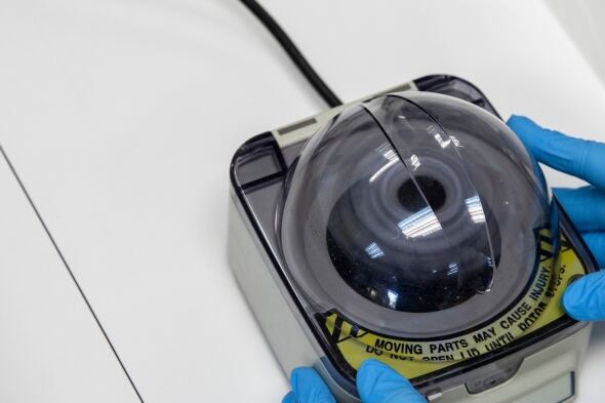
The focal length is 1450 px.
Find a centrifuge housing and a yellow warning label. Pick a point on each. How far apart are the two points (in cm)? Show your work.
Centrifuge housing: at (413, 257), depth ≈ 61.4 cm
Yellow warning label: at (469, 341), depth ≈ 61.6 cm
Offset in the image plane ≈ 4.3 cm
Depth offset = 61.6 − 61.4 = 0.2 cm
Total distance = √(offset in the image plane² + depth offset²) = √(4.3² + 0.2²) = 4.3 cm
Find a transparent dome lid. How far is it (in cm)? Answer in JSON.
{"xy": [414, 215], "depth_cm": 61.3}
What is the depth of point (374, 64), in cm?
77.9
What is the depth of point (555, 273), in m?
0.64
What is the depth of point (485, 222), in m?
0.62
